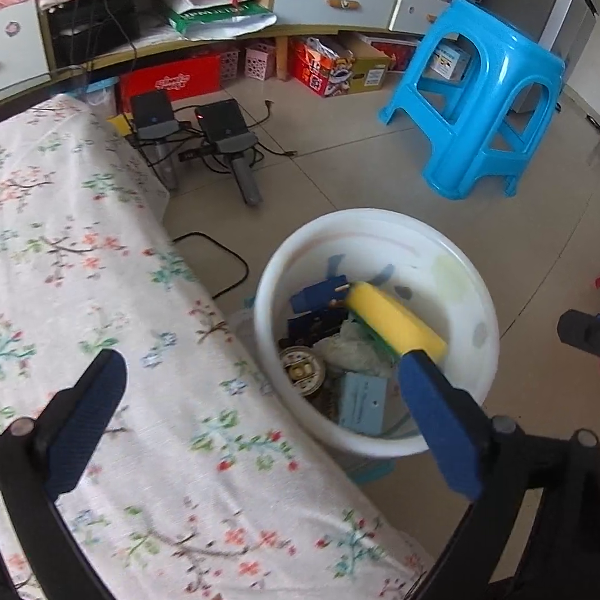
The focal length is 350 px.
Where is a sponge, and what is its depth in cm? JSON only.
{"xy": [395, 328], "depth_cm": 29.1}
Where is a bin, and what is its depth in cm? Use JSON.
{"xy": [470, 299], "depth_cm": 24.6}
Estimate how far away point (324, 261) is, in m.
0.31
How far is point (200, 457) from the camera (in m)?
0.15
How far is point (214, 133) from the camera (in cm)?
62.0
